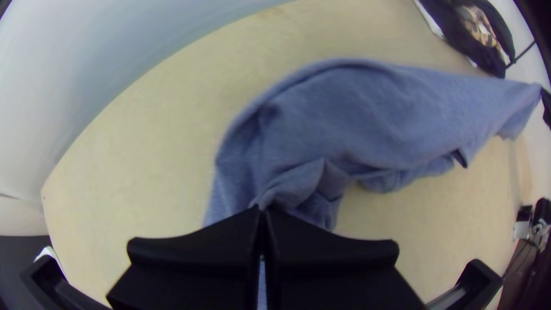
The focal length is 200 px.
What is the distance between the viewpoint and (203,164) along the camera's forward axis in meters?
0.204

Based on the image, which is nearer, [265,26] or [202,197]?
[202,197]

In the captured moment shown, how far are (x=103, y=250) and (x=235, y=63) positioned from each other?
320mm

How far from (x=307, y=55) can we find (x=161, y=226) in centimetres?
26.9

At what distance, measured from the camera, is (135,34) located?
25.4 centimetres

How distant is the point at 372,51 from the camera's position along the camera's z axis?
21.5 cm

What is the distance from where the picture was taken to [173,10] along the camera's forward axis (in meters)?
0.258

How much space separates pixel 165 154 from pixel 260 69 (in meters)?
0.150

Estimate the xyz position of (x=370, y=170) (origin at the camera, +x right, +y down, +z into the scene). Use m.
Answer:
(0.102, 0.011, 0.165)

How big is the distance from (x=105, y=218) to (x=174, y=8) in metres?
0.365

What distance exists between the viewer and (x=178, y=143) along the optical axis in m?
0.211

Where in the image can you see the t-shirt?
(355, 115)

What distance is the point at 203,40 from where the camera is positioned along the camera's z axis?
0.786 feet

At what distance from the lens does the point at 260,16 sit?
24.0cm

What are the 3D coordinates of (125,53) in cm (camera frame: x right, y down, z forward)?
(-26.4, -20.6, 27.7)

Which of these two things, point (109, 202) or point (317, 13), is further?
point (317, 13)

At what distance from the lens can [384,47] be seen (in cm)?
21.6

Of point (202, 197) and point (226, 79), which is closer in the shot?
point (202, 197)
